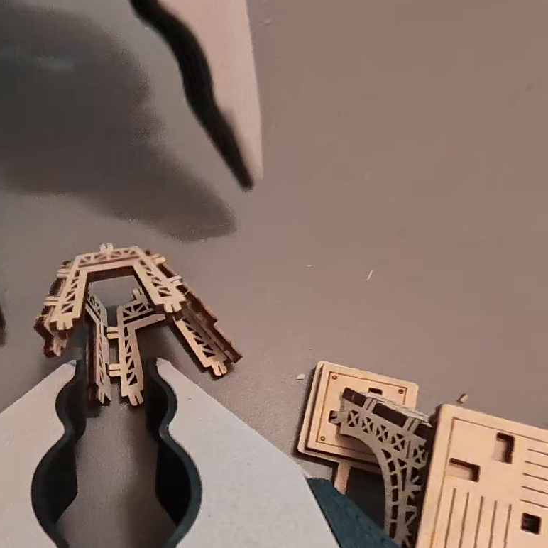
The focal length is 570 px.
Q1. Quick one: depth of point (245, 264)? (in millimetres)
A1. The depth is 171 millimeters.

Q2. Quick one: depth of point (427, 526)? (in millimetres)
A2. The depth is 105 millimeters.

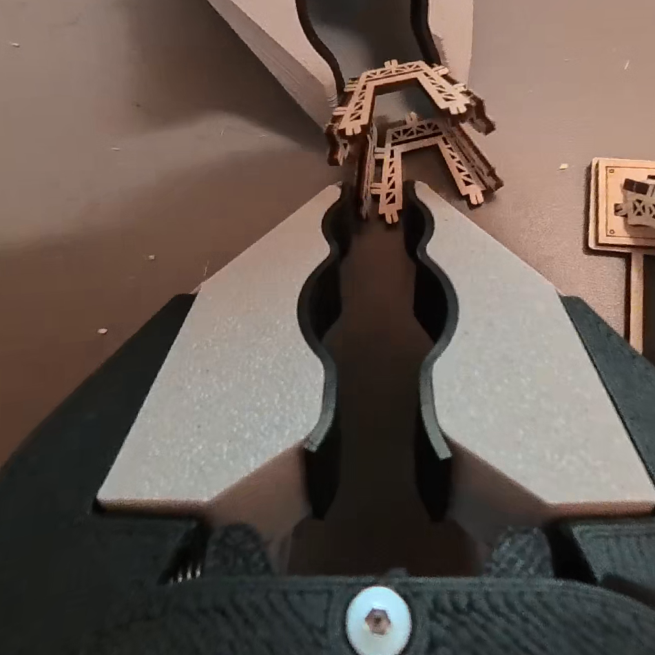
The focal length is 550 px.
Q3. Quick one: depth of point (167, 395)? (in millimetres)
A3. The depth is 81 millimeters.

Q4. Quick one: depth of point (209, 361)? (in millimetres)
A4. The depth is 85 millimeters.

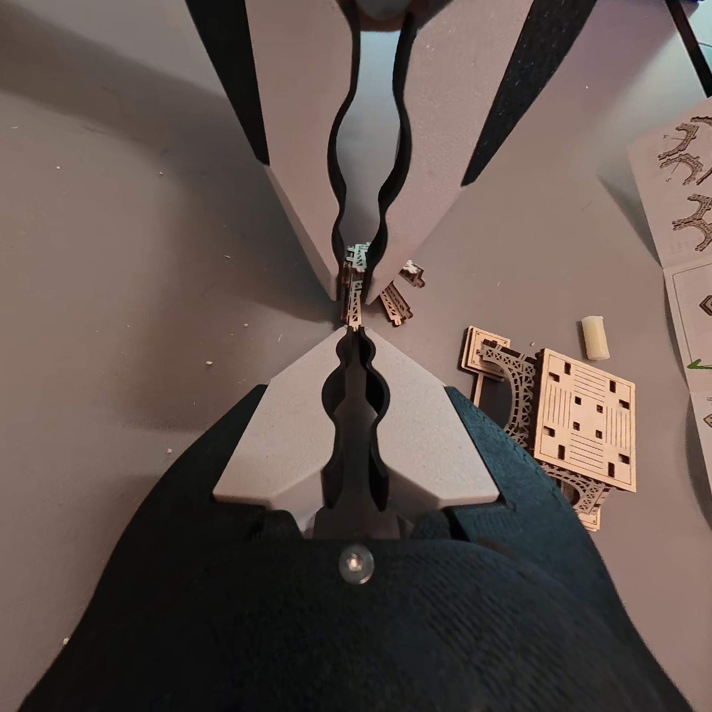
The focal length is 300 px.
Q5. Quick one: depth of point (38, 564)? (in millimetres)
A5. The depth is 109 millimeters.

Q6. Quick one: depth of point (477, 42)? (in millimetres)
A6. The depth is 71 millimeters.

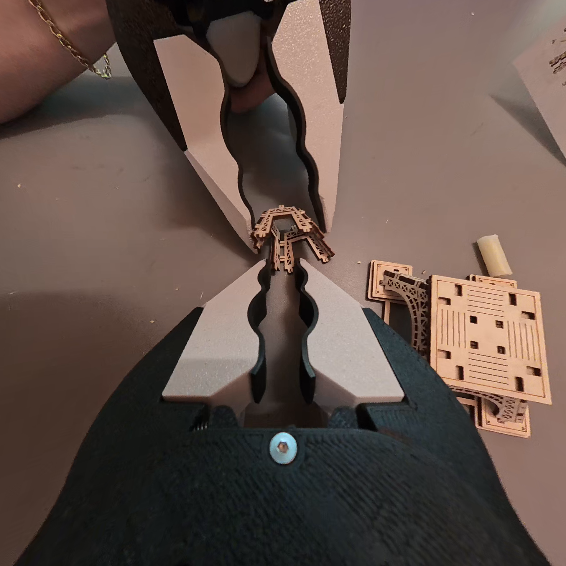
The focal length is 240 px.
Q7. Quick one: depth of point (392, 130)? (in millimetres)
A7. The depth is 180 millimeters.

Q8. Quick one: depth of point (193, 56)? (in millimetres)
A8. The depth is 102 millimeters.

